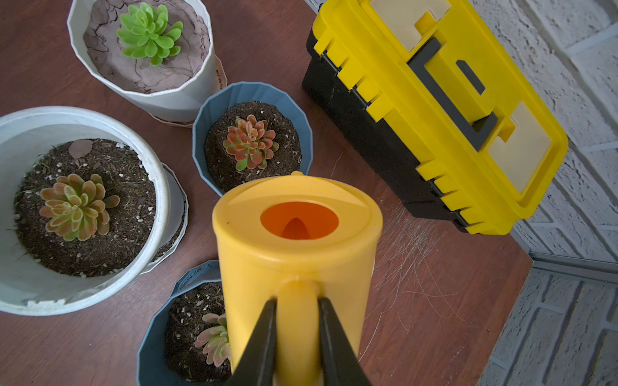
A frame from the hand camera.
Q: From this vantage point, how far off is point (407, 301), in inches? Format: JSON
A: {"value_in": 16.2}
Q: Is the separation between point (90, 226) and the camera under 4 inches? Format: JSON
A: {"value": false}
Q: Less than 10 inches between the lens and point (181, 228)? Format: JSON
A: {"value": false}
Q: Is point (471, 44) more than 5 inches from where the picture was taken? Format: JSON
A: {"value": true}
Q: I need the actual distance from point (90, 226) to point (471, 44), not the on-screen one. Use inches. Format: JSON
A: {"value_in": 18.6}
